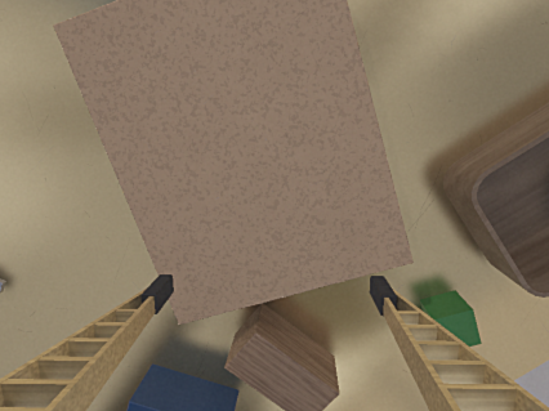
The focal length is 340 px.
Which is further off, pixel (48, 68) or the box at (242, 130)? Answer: pixel (48, 68)
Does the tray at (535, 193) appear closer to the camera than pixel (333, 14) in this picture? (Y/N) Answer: N
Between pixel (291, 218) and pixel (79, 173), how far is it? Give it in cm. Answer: ~18.9 cm
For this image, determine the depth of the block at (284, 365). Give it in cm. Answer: ~26.9 cm
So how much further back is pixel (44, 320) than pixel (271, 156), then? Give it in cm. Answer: ~9.5 cm
